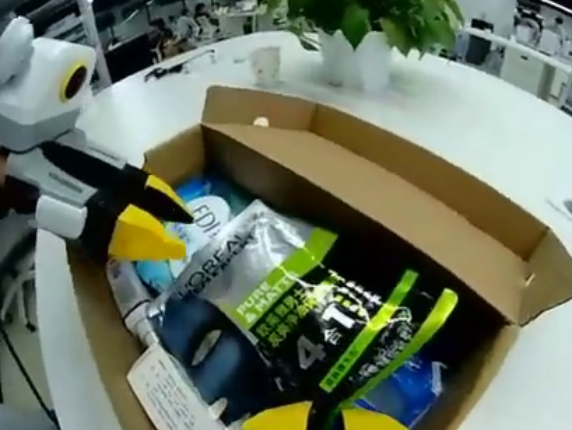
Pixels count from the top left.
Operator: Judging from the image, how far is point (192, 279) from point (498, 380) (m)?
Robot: 0.229 m
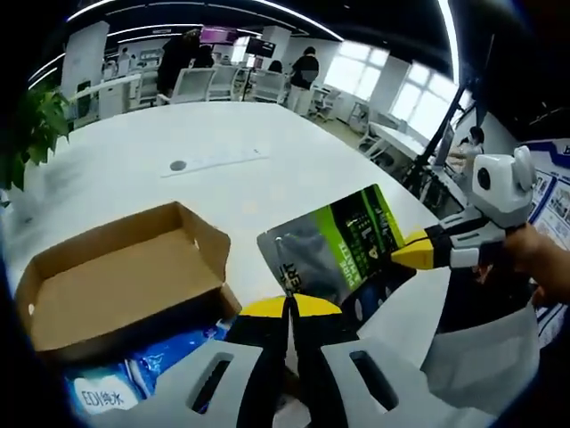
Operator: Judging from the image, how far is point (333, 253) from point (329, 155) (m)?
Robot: 0.529 m
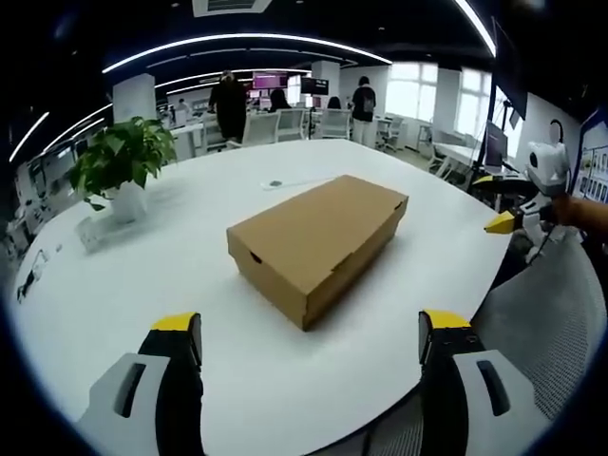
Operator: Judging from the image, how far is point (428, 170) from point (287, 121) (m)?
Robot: 1.954 m
